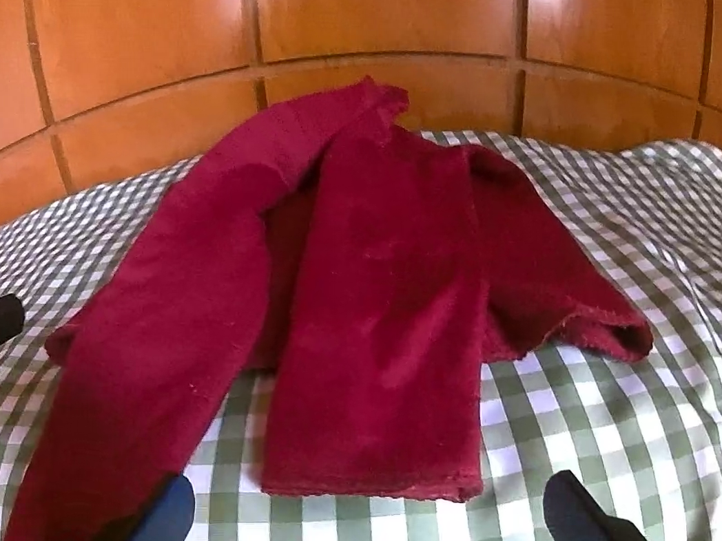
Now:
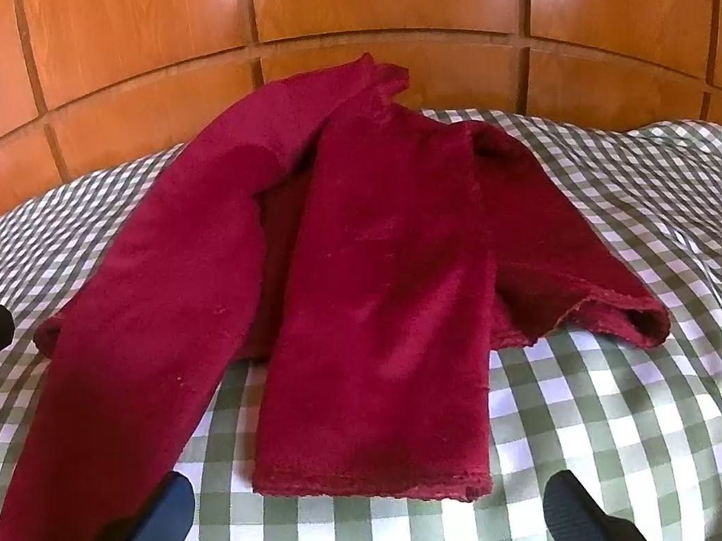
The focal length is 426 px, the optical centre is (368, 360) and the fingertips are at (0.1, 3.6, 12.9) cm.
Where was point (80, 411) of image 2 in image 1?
[92, 415]
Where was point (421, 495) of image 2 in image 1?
[417, 495]
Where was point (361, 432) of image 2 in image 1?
[362, 437]
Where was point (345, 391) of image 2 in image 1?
[348, 398]
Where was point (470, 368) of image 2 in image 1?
[463, 379]
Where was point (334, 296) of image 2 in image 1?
[338, 311]
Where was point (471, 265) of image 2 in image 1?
[466, 283]
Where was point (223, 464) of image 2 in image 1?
[232, 467]
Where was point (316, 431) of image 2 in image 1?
[320, 435]
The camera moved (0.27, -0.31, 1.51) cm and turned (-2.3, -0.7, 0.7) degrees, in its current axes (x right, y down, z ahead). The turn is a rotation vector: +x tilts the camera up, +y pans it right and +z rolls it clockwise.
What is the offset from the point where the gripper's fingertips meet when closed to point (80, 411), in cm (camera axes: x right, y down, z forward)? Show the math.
In image 1: (92, 415)
Lens distortion: too large to triangulate
Estimated depth ≈ 18.0 cm
Right of the camera ≈ -14.7 cm
Down from the camera ≈ 2.6 cm
From the fingertips = (right, down, depth) − fingertips = (-14.7, 2.6, 18.0) − (0.1, 3.6, 12.9) = (-14.8, -1.0, 5.1) cm
If I closed now, would that point be between the fingertips? no
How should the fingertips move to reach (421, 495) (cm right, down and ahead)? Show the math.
In image 1: (417, 495)
Lens distortion: small
Without the rotation = (417, 495) rotated by (2.3, 0.7, -0.7) degrees = (423, 476)
Disparity in y = 476 − 495 = -19 px
Pixels from centre = 476 − 360 = 116 px
Depth = (focal length × move down − pixels from centre × move ahead) ÷ disparity = (426 × (-0.31) − 116 × 1.51) ÷ (-19) = (-132.06 − 175.16) ÷ (-19) = -307.22 ÷ (-19) = 16.2 cm
Right of the camera ≈ 2.1 cm
Down from the camera ≈ 5.3 cm
From the fingertips = (right, down, depth) − fingertips = (2.1, 5.3, 16.2) − (0.1, 3.6, 12.9) = (2.0, 1.7, 3.3) cm
If I closed now, would that point be between the fingertips? no
